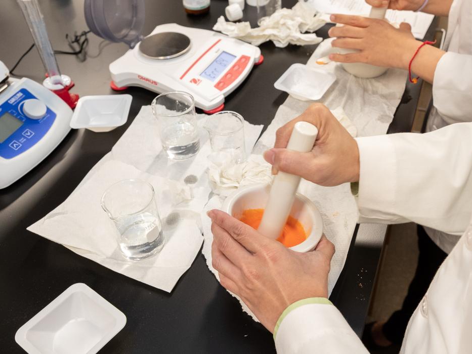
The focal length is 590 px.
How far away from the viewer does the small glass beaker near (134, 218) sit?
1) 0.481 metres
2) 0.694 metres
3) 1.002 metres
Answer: 2
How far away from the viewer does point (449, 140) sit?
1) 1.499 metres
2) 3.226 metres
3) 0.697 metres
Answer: 3
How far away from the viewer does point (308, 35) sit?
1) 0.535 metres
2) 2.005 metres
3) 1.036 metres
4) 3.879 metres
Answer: 3
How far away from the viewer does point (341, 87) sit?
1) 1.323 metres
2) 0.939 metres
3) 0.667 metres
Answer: 2
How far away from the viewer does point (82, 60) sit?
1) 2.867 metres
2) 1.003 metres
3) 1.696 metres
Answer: 2
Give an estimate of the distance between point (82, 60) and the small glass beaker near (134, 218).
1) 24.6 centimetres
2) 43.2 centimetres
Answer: 2
